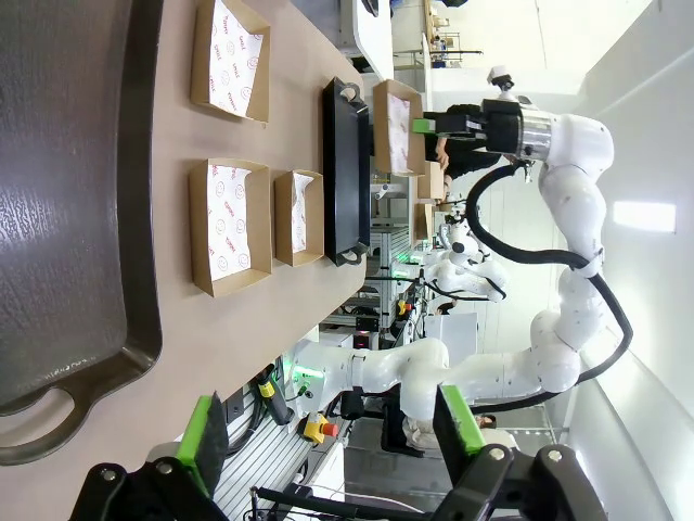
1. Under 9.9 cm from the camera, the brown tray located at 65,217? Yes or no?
no
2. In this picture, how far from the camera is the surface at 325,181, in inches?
30.1 in
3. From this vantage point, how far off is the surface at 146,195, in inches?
11.6 in
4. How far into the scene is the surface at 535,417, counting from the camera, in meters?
4.424 m
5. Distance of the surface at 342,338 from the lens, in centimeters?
254.4 cm
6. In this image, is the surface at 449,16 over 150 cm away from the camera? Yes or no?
yes
